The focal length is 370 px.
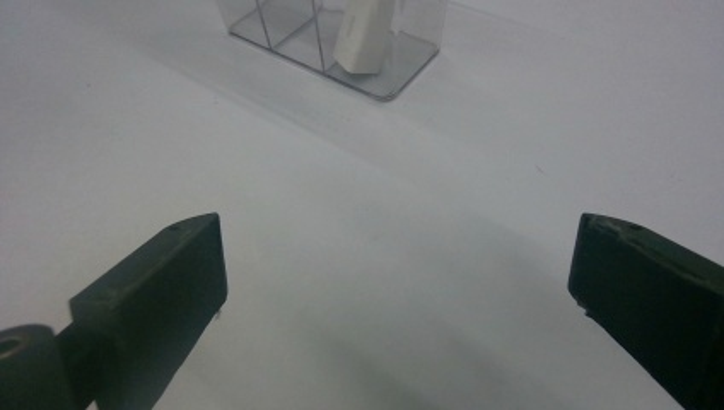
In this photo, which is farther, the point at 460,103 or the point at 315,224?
the point at 460,103

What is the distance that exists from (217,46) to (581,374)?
9.82 inches

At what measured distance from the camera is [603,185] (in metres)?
0.160

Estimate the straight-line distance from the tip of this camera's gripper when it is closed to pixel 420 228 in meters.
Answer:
0.044

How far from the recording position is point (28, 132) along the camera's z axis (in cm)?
19.7

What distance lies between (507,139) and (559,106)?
0.120 ft

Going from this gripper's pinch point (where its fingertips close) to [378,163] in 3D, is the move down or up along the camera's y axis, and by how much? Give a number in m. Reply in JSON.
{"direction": "up", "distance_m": 0.026}

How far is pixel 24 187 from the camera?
0.579 ft

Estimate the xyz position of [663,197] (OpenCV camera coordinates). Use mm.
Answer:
(127, -3, 155)

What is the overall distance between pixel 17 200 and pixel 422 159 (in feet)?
0.622

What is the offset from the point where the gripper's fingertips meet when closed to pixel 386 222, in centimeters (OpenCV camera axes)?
(0.2, 0.1, 4.3)

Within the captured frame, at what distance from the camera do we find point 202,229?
8.0 centimetres

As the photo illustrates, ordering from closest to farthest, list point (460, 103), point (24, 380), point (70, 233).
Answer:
point (24, 380) < point (70, 233) < point (460, 103)

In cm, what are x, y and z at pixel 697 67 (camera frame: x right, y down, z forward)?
(17.9, -7.3, 19.6)

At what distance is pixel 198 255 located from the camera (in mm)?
79

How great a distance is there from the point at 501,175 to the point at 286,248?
99 millimetres

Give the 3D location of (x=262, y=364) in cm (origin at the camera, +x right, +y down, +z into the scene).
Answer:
(-3.4, 5.5, 12.7)

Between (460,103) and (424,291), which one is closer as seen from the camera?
(424,291)

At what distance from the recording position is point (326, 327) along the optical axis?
133 mm

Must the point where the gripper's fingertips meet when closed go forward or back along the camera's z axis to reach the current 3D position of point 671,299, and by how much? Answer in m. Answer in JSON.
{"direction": "back", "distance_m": 0.046}

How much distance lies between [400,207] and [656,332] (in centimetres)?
10.0

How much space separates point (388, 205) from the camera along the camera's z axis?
160 millimetres

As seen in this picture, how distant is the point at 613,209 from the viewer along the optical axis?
0.502 ft

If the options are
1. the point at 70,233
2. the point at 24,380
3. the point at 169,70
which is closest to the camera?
the point at 24,380

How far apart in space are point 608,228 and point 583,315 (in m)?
0.066

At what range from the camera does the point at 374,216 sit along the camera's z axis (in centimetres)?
15.7

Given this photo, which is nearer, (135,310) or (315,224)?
(135,310)
